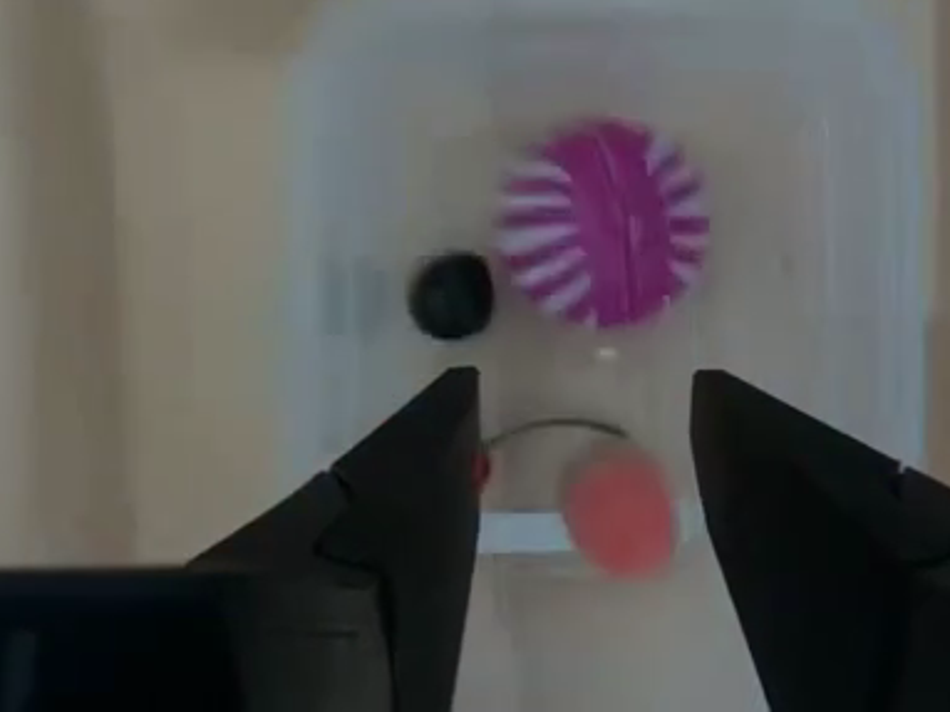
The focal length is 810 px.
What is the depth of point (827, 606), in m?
0.069
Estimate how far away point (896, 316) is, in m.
0.245
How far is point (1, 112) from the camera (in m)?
0.232
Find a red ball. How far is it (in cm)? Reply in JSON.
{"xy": [618, 509], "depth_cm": 22.2}
